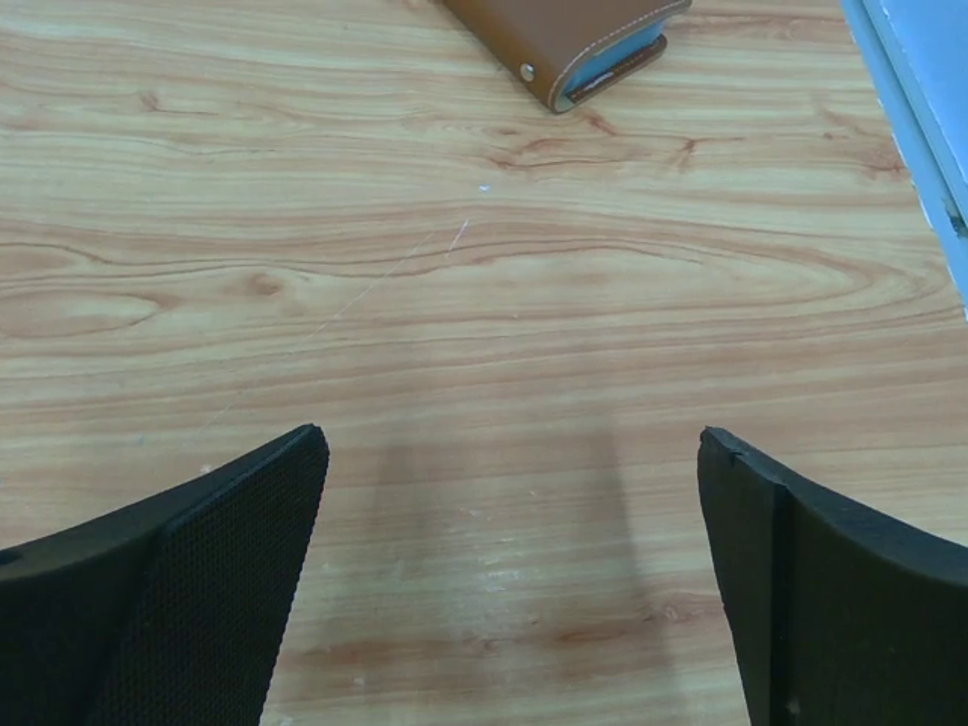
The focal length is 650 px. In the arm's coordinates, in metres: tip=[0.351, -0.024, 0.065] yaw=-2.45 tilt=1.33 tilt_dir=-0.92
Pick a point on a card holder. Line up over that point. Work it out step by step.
Card holder: pixel (567, 38)
Where the gripper would land: (486, 497)
Gap right in the image ~ 0.019 m
Gap up in the image ~ 0.164 m
Image right, in the arm's axes = (cos(yaw), sin(yaw)) = (cos(-2.45), sin(-2.45)) = (-0.770, -0.638)
Image up, in the arm's axes = (-sin(yaw), cos(yaw)) = (0.638, -0.770)
Move = gap right * image right + gap up * image up = 0.019 * (-0.770, -0.638) + 0.164 * (0.638, -0.770) = (0.090, -0.138) m
Goal = tip + move = (0.351, -0.024) + (0.090, -0.138) = (0.441, -0.162) m
Length of the move = sqrt(0.090**2 + (-0.138)**2) = 0.165 m
Lined up before the move (within 0.02 m)? 0.165 >= 0.02, so no
